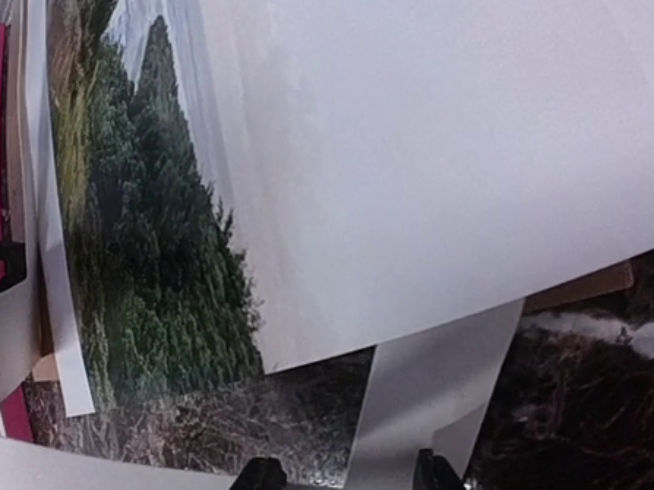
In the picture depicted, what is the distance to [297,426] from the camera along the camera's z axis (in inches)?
5.05

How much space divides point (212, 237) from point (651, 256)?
0.362 feet

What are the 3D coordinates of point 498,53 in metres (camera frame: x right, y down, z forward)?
(0.032, -0.036, 0.086)

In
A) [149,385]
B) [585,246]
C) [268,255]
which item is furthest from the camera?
[149,385]

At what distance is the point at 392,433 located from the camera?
100 millimetres

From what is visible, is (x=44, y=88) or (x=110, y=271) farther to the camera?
(x=44, y=88)

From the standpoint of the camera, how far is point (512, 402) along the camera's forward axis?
9.3 cm

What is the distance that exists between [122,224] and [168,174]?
3.6 cm

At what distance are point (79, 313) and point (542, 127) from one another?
197mm

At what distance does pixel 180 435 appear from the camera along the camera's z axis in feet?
0.535

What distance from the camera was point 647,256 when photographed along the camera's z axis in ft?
0.250

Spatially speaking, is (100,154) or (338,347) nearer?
(338,347)

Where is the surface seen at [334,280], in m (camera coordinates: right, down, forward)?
(0.002, 0.008, 0.111)

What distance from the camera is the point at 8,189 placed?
28.1 cm

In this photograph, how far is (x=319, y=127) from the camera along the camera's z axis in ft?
0.366

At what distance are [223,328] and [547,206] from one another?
0.095m

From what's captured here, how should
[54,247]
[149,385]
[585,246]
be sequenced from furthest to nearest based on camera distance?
[54,247] → [149,385] → [585,246]

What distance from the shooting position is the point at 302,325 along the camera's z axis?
119mm

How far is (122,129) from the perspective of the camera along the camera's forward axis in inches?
6.92

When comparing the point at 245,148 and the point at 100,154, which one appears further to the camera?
the point at 100,154

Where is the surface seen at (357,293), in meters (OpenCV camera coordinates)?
(0.007, 0.010, 0.107)

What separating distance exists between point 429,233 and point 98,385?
6.52 inches
